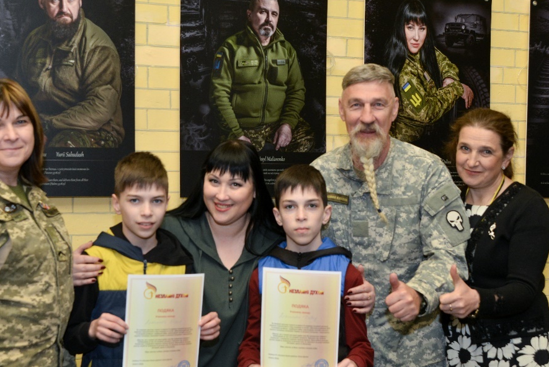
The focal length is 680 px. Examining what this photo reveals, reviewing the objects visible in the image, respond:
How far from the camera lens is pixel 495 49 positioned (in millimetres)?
4736

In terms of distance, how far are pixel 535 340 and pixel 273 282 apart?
49.9 inches

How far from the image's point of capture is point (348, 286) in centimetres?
256

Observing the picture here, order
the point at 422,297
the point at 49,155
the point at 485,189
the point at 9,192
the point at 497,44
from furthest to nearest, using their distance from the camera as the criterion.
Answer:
the point at 497,44 > the point at 49,155 > the point at 485,189 > the point at 422,297 > the point at 9,192

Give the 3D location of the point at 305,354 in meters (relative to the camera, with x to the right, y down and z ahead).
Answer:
(0.11, 0.62, 2.44)

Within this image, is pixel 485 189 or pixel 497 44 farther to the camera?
pixel 497 44

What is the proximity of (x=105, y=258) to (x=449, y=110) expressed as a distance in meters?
2.85

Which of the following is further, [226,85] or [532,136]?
[532,136]

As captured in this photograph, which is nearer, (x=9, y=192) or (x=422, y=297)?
(x=9, y=192)

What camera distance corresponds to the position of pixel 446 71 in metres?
4.55

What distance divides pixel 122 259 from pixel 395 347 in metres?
1.22

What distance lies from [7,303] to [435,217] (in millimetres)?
1753

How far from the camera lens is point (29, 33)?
3.64 meters

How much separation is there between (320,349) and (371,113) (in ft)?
3.46

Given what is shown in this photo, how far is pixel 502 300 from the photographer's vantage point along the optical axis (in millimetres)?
2815

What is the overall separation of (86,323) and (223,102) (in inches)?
77.6

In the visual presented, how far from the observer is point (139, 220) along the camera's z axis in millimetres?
2460

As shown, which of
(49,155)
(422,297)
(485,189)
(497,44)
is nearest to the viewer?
(422,297)

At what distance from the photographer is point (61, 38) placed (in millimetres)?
3707

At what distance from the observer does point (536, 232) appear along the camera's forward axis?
295 cm

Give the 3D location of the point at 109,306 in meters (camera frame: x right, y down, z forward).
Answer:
(-0.61, 0.45, 2.44)

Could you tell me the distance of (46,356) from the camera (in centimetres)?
224

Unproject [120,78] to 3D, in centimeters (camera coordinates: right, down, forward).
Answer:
(-88, -60, 384)
